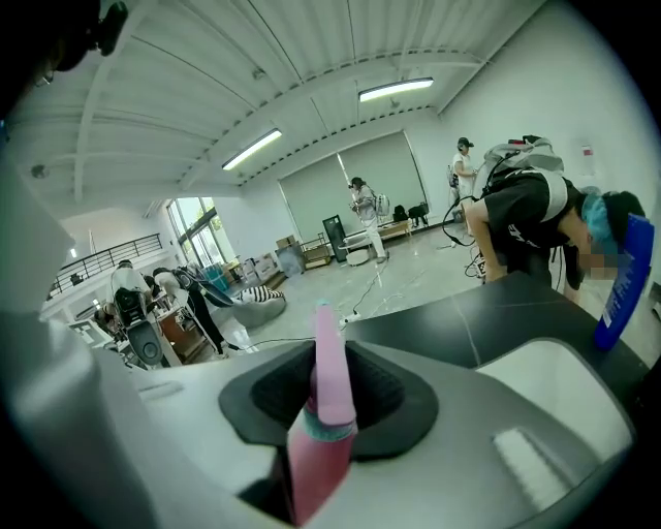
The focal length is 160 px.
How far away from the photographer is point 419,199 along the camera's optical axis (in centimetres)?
353.0

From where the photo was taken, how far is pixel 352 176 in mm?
3618

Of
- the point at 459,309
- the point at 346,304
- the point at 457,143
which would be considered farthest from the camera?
the point at 457,143

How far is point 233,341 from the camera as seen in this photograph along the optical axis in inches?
77.40

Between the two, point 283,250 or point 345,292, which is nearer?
point 345,292

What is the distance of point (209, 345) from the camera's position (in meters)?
2.055

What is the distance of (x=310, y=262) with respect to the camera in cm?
409.7

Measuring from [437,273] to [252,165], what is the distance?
4.316 metres

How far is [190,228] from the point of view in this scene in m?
5.166

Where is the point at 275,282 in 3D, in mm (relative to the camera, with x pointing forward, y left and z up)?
(3780, 1384, -463)

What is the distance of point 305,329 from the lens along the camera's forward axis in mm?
1768

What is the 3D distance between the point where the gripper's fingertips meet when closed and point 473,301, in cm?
36.3

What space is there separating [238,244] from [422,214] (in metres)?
5.487

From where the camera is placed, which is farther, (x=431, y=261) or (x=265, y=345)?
(x=431, y=261)

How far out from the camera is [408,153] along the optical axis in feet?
10.437

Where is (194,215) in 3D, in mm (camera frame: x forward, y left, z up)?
(4954, 5441, 1955)

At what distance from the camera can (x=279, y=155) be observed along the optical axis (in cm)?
327.2

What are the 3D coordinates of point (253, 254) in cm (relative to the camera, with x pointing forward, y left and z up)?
(470.7, 246.3, 30.3)

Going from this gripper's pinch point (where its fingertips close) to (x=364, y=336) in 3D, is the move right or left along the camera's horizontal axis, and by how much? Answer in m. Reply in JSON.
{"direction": "right", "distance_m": 0.079}

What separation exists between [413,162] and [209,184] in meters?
4.968

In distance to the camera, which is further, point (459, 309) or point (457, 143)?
point (457, 143)

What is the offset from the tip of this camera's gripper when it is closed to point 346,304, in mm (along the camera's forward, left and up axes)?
(1828, -209, -455)

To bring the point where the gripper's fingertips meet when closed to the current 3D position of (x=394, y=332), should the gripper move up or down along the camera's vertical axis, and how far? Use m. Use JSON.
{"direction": "down", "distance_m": 0.088}

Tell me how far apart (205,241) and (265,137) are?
5.370m

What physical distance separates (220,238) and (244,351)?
505.8cm

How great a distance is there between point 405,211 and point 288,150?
3.265 meters

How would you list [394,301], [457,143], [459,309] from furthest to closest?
1. [457,143]
2. [394,301]
3. [459,309]
